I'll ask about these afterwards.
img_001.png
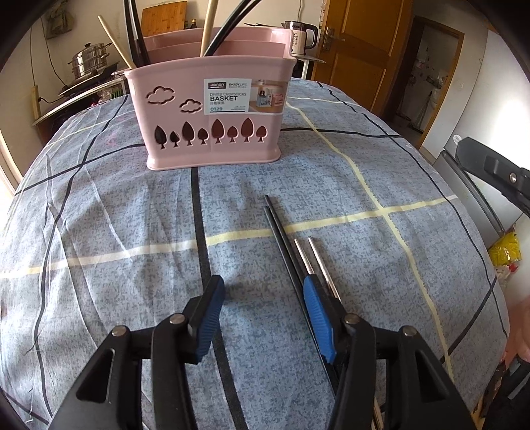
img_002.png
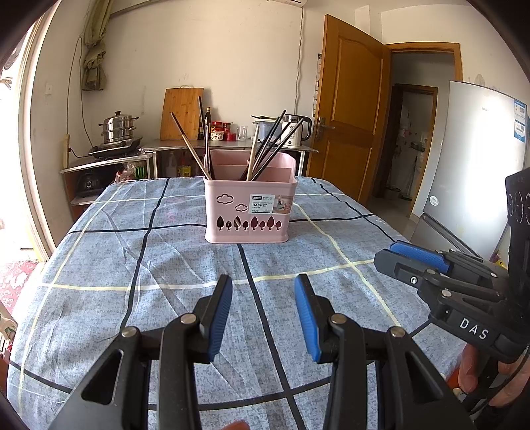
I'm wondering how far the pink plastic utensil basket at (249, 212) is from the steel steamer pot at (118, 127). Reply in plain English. Just about 1.307 m.
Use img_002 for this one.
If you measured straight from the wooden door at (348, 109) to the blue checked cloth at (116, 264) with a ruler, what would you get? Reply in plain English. About 1.758 m.
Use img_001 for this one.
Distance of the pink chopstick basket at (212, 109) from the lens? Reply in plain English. 0.150 m from the camera.
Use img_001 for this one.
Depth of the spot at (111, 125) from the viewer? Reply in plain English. That's 0.243 m.
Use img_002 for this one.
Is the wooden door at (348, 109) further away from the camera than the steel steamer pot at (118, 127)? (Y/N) Y.
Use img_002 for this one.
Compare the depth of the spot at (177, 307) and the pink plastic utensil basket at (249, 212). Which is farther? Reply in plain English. Farther: the pink plastic utensil basket at (249, 212)
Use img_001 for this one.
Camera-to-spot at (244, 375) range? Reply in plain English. Estimated at 0.093 m.
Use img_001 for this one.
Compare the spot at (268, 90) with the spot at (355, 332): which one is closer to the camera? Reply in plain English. The spot at (355, 332).
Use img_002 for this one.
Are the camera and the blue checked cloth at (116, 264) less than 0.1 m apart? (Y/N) N.
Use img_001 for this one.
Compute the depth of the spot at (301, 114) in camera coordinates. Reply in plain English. It's 0.285 m away.
